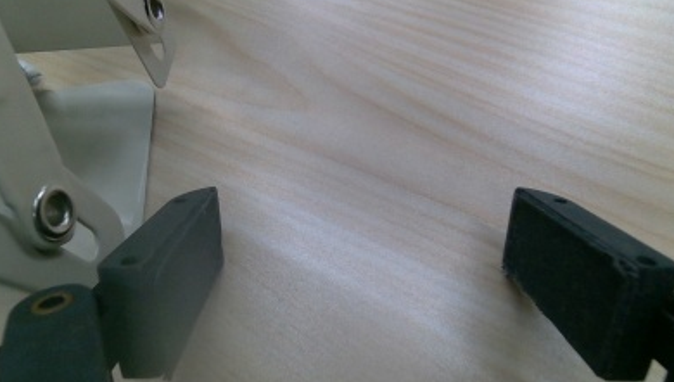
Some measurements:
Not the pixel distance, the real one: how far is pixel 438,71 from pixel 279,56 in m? Roughly 0.061 meters.
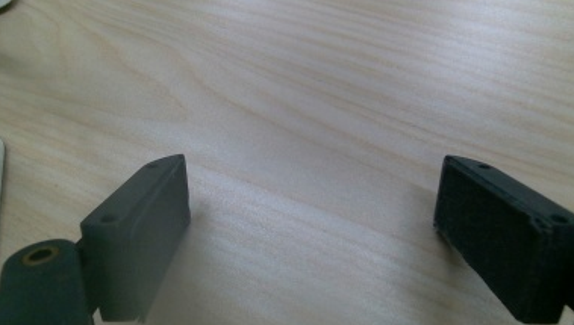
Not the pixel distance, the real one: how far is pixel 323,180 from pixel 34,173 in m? Roughly 0.101 meters.
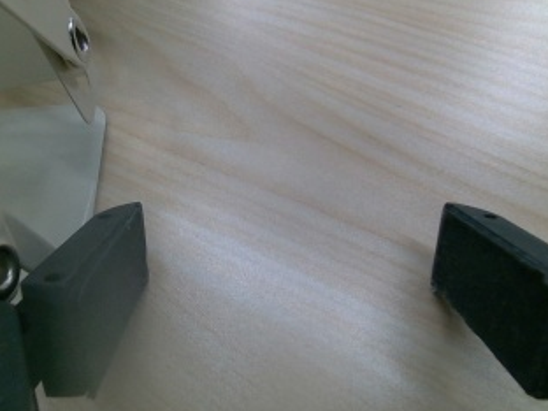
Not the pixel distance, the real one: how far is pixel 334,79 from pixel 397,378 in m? Roughly 0.102 meters.
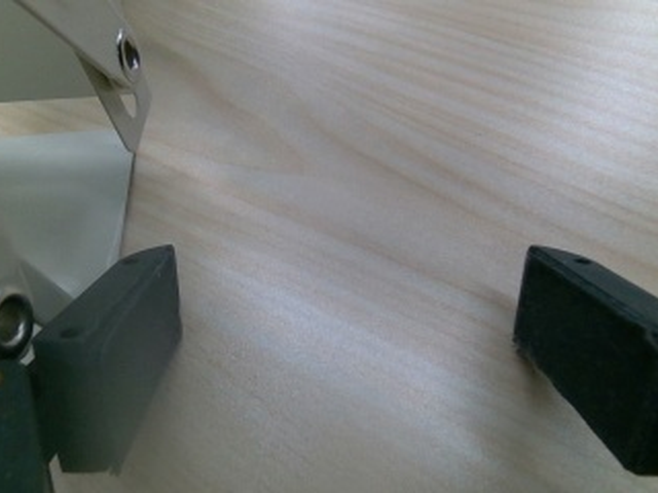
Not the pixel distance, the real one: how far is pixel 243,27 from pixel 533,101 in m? Roughly 0.103 meters.
